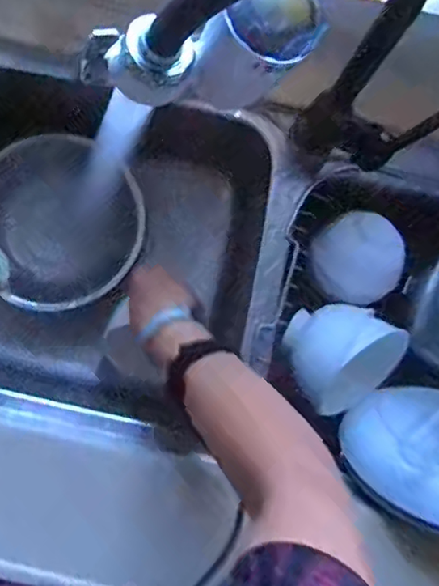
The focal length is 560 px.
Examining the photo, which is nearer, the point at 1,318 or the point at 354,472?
the point at 354,472

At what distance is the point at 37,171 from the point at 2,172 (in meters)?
0.045

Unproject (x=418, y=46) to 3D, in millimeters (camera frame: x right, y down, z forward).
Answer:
(204, -256, 567)

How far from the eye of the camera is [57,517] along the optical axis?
55.1cm

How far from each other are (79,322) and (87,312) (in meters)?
0.017

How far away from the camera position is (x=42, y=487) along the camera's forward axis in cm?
56.0

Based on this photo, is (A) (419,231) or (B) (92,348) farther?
(B) (92,348)

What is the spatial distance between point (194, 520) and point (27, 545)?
15.5cm

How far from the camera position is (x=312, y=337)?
636 millimetres

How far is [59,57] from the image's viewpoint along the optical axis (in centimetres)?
61.8

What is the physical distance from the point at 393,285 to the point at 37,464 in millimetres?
430

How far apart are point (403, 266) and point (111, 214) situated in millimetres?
357

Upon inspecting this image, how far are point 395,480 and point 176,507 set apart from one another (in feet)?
0.659

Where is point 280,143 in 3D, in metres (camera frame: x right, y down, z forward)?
(0.070, -0.174, 0.640)

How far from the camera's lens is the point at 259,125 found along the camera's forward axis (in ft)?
2.080

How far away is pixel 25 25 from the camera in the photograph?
23.21 inches

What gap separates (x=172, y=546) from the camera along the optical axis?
52.4cm

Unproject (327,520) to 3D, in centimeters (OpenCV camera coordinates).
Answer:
(6.4, 13.5, 37.9)

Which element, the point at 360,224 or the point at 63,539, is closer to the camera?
the point at 63,539

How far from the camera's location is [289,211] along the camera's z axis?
24.68 inches

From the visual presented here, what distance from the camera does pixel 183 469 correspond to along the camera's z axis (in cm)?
55.4

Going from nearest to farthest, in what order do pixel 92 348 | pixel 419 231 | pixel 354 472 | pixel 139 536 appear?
pixel 139 536
pixel 354 472
pixel 419 231
pixel 92 348

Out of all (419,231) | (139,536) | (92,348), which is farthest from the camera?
(92,348)
